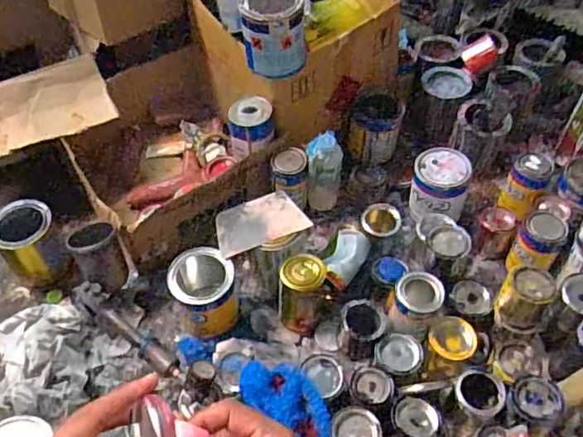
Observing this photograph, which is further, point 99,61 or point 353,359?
point 99,61

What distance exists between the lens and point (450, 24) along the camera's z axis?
129.8 cm

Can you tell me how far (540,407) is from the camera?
0.78m

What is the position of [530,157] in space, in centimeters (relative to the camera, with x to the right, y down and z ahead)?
(44.5, -11.3, 103.3)

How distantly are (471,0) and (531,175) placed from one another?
1.735 ft

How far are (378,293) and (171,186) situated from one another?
1.546 ft

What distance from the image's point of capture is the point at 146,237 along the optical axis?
0.99 m

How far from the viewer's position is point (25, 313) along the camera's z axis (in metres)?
0.97

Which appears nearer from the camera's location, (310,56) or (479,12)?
(310,56)

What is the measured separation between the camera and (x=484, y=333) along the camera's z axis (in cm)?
91.4

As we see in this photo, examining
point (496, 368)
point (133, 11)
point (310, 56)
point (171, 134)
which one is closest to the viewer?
point (496, 368)

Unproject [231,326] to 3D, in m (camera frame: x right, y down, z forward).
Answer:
(-0.102, 0.183, 0.939)

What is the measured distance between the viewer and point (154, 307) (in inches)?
38.53

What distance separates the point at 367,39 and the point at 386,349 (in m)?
0.59

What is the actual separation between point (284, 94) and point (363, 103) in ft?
0.62

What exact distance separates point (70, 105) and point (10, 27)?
412 millimetres

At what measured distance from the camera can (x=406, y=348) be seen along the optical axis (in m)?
0.88

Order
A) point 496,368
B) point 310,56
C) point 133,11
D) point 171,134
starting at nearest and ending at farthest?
point 496,368 → point 310,56 → point 133,11 → point 171,134

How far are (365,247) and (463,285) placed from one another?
0.18m

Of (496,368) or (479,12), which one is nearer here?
(496,368)

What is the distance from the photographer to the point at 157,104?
4.031 ft

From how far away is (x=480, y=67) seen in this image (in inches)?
46.98

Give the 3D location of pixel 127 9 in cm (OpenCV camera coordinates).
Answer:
(-32.9, -42.1, 111.8)
